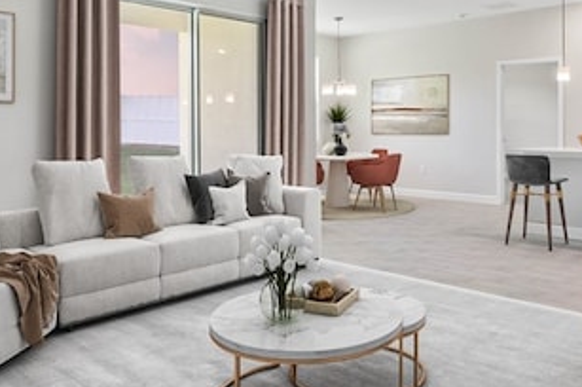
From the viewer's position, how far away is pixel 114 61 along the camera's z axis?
508 centimetres

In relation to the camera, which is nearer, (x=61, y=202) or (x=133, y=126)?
(x=61, y=202)

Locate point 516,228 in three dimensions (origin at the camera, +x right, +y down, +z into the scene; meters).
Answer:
(2.61, 0.39, 6.64)

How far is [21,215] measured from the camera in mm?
3989

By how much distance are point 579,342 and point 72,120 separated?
3.96 m

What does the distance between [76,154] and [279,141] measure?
231 cm

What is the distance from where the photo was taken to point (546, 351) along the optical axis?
310cm

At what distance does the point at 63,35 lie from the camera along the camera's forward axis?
473 centimetres

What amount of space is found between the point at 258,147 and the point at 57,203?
286 cm

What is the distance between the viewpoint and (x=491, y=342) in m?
3.25

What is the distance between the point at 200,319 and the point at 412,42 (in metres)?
7.30

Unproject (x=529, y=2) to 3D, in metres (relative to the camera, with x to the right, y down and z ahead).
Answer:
(3.31, -2.64, 7.61)

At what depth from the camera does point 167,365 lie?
309cm

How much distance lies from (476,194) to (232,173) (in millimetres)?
5367

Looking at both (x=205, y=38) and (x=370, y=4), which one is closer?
(x=205, y=38)

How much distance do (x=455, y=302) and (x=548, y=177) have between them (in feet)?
7.56

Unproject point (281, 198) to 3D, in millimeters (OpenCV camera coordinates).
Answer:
(-71, 25, 5129)

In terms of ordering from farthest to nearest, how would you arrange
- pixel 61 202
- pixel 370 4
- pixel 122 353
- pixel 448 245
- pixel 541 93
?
pixel 541 93, pixel 370 4, pixel 448 245, pixel 61 202, pixel 122 353

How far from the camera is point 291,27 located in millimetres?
6511

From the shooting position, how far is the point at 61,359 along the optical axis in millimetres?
3215

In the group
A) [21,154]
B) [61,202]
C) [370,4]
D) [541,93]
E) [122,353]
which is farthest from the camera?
[541,93]

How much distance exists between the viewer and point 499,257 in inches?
209

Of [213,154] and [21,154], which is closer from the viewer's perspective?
[21,154]
